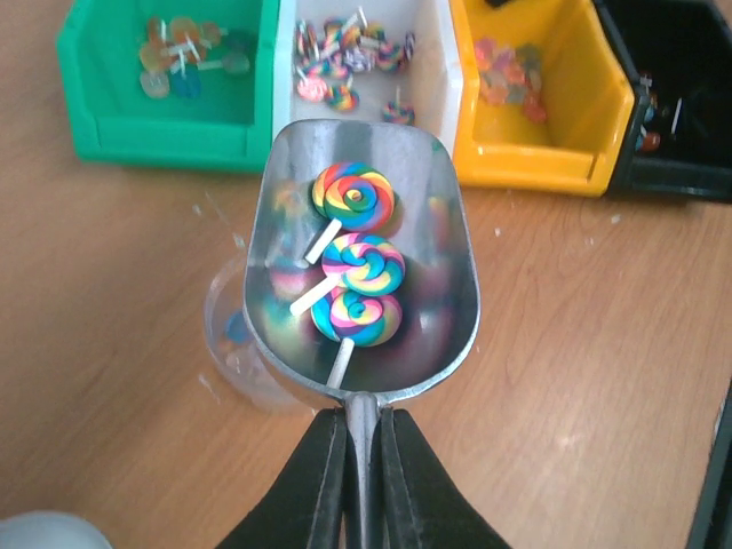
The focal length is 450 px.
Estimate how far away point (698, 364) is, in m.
0.31
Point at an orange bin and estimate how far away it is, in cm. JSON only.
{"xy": [563, 154], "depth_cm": 31.4}
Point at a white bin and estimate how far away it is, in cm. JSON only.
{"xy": [430, 85], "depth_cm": 32.4}
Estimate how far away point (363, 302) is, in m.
0.12
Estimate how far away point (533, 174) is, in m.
0.32
